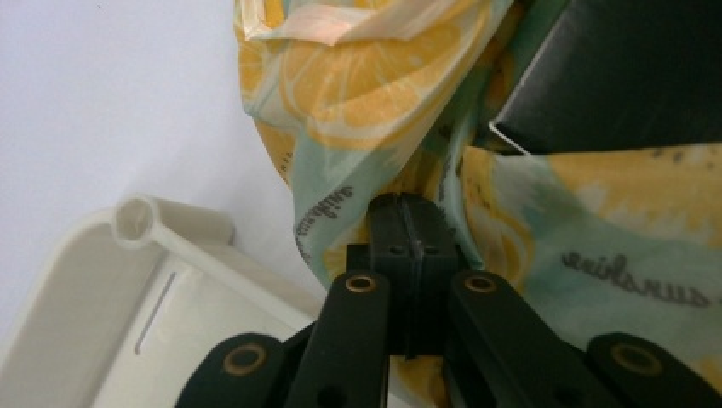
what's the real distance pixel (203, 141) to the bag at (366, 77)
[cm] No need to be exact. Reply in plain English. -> The estimated distance from the bag at (366, 77) to pixel (203, 141) is 10 cm.
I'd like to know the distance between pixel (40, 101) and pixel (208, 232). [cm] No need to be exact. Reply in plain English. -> Straight-line distance, pixel (40, 101) to pixel (208, 232): 13 cm.
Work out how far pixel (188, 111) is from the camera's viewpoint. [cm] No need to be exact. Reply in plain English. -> The scene depth at pixel (188, 111) is 15 cm.
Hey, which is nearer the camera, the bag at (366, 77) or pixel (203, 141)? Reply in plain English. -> Of the bag at (366, 77) and pixel (203, 141), the lower depth value goes to the bag at (366, 77).
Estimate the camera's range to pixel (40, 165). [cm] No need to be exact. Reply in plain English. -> The distance from the camera to pixel (40, 165) comes out to 17 cm.
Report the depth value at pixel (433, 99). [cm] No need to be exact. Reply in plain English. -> The camera is separated from pixel (433, 99) by 7 cm.
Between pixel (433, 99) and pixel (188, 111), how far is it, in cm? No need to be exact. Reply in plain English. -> The real-world distance between pixel (188, 111) and pixel (433, 99) is approximately 12 cm.
